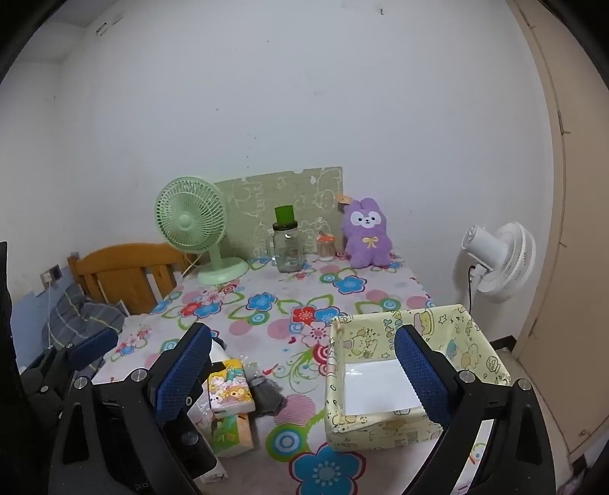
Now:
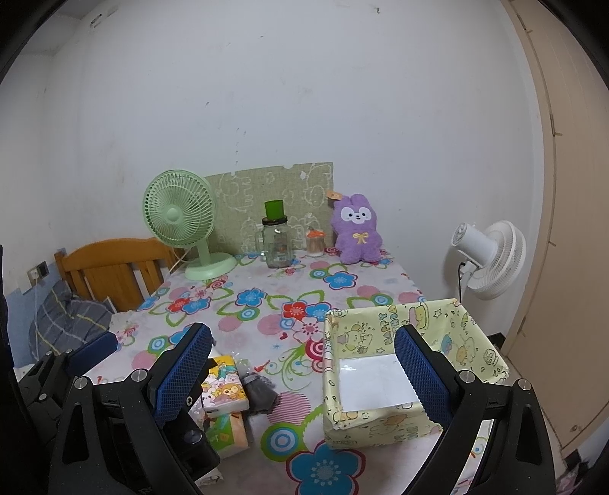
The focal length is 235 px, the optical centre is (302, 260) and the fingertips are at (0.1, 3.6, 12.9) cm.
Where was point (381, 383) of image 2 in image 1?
[386, 387]
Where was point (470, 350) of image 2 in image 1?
[473, 356]
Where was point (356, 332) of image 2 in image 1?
[361, 338]
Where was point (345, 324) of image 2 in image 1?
[350, 330]
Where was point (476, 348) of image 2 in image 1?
[479, 355]
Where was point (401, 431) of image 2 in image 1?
[401, 435]
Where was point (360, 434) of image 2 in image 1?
[360, 438]
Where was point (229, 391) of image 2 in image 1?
[236, 393]
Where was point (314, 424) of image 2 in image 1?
[318, 427]
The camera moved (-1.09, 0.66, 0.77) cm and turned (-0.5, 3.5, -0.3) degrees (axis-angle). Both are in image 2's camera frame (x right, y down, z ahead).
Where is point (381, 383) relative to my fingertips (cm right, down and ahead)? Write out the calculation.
In image 1: (386, 387)
Lens distortion: too large to triangulate
Depth by eye ≈ 27.8 cm
Right of the camera ≈ 10.8 cm
Down from the camera ≈ 16.8 cm
Offset = (right, down, depth) - fingertips = (10.8, 16.8, 27.8) - (0.1, 3.6, 12.9) = (10.7, 13.2, 14.9) cm
Between the fingers? no
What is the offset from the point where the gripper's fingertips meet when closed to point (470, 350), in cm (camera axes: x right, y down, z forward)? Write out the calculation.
In image 1: (473, 356)
Lens distortion: too large to triangulate
Depth by eye ≈ 22.2 cm
Right of the camera ≈ 20.9 cm
Down from the camera ≈ 11.1 cm
Offset = (right, down, depth) - fingertips = (20.9, 11.1, 22.2) - (0.1, 3.6, 12.9) = (20.8, 7.5, 9.3) cm
Between the fingers? no
